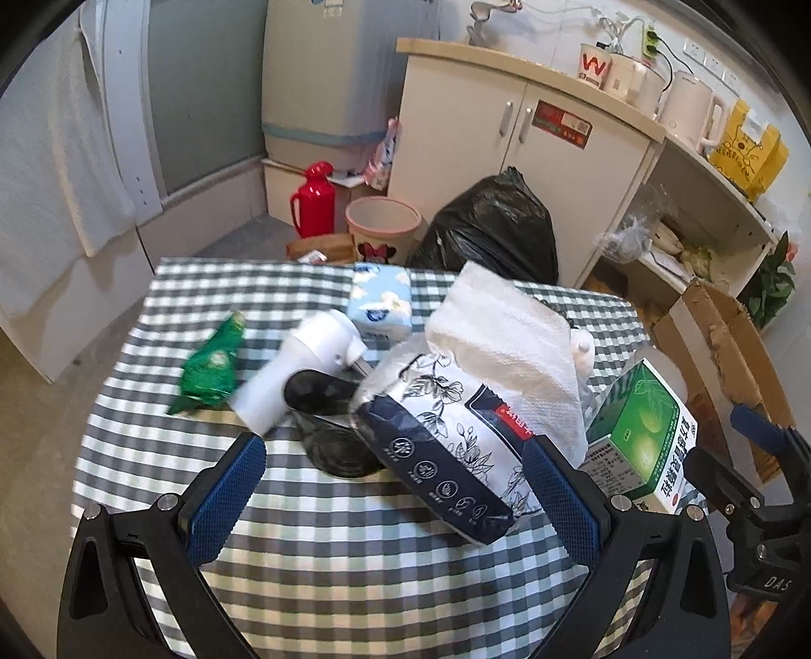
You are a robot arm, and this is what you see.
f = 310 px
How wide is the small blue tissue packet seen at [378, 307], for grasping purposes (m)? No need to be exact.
approximately 0.05 m
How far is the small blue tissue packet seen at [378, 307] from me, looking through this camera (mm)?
approximately 249 mm
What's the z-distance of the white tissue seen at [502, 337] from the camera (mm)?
approximately 139 mm
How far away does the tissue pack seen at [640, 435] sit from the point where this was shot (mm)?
approximately 137 mm
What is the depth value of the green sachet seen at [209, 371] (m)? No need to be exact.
approximately 0.18 m
